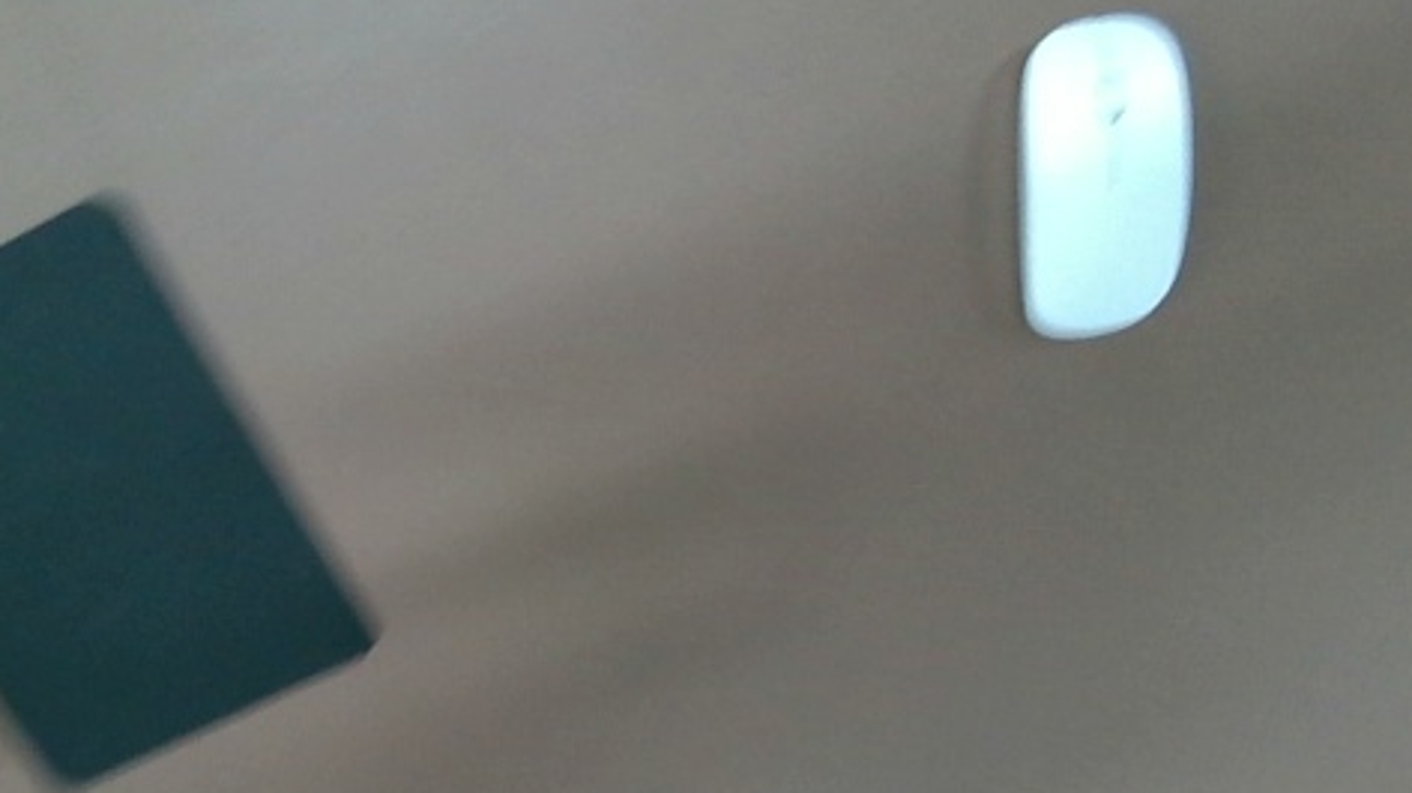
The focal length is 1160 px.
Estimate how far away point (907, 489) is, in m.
0.476
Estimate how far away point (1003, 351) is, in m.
0.458
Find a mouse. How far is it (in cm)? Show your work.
Position in the image: (1102, 85)
Edges: (1106, 16), (1106, 333)
Span in the image = 333 - 16 = 317 px
True span ≈ 11.6 cm
Distance from the camera = focal length · true span / span in the image = 1160 · 11.6 / 317 = 42.4 cm
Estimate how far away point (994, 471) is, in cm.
47.4
